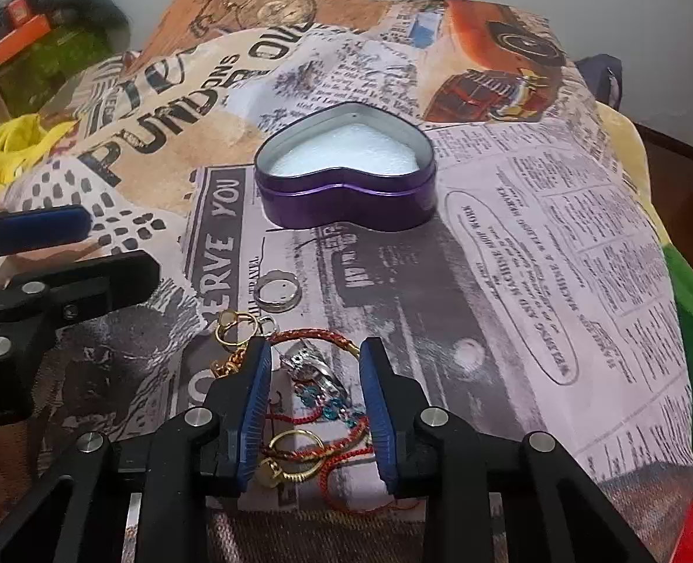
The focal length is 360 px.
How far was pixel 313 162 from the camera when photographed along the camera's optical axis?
0.20 m

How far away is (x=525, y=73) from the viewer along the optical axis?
0.39 m

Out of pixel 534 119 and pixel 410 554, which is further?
pixel 534 119

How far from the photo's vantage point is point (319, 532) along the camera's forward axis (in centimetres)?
9.5

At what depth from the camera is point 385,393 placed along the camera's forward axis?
0.290 ft

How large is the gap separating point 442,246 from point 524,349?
0.220 ft

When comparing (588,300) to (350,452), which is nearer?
(350,452)

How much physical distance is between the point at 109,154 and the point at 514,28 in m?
0.65

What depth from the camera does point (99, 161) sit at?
0.19 metres

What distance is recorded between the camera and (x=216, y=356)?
5.56 inches

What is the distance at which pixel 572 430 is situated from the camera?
0.11 metres

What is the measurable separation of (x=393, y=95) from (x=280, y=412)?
0.25 meters

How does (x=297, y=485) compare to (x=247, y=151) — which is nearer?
(x=297, y=485)

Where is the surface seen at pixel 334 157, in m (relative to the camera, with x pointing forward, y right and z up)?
(0.201, -0.006, 0.072)

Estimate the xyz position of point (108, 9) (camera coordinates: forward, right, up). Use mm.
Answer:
(955, -992, 1167)

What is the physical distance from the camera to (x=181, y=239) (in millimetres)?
173

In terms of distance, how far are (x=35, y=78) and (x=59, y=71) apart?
0.11m

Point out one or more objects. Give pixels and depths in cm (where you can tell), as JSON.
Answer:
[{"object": "bed", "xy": [527, 248], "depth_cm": 17.4}, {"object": "silver ring", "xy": [278, 292]}, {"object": "tin", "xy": [345, 196], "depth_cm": 18.2}]
